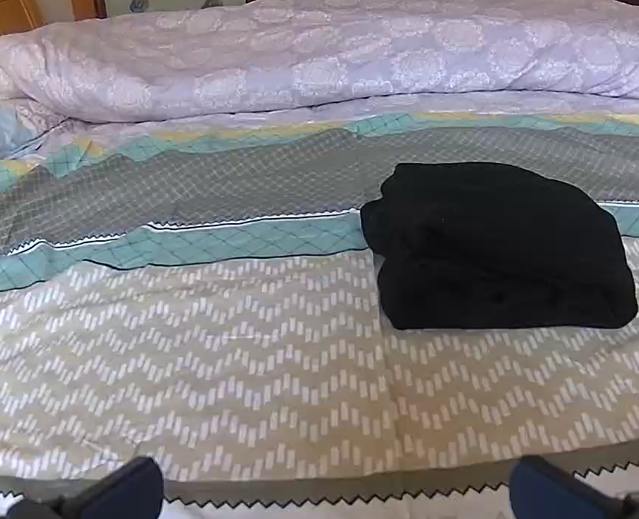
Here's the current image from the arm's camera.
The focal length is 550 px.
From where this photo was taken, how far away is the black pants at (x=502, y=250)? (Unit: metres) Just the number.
0.416
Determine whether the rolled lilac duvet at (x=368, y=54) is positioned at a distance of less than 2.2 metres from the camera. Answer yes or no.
Yes
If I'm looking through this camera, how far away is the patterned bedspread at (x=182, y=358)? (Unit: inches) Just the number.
16.8
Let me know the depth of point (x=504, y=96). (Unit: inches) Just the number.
39.1
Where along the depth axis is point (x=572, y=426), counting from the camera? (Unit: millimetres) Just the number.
326
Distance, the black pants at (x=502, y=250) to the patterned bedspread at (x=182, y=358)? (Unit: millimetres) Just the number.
265
